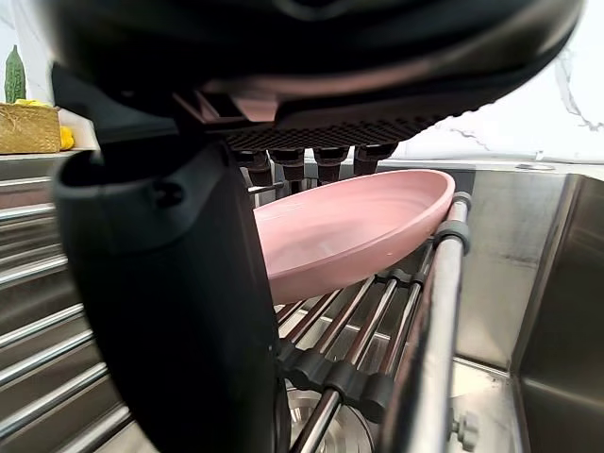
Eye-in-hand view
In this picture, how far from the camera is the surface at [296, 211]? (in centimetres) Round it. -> about 28 cm
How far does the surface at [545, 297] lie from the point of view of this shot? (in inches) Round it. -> about 10 in
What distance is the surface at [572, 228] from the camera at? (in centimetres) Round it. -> about 22 cm
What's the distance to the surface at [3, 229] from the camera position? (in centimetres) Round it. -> about 18 cm
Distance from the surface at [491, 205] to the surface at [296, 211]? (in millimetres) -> about 175 mm
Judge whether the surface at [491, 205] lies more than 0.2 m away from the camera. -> yes
